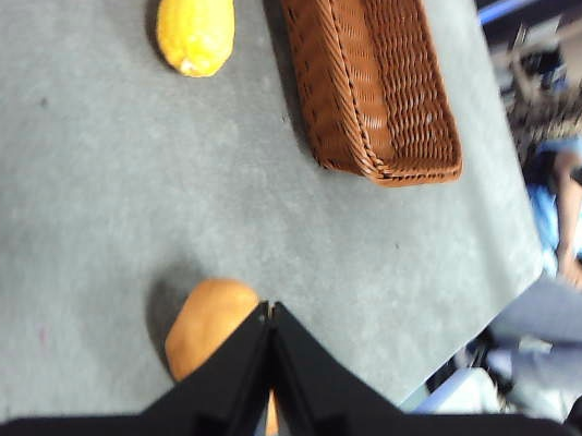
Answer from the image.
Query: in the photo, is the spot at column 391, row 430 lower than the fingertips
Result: yes
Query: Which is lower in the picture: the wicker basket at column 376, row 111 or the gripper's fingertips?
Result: the gripper's fingertips
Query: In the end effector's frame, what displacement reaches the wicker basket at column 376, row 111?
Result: right: 10 cm, then up: 0 cm, then forward: 38 cm
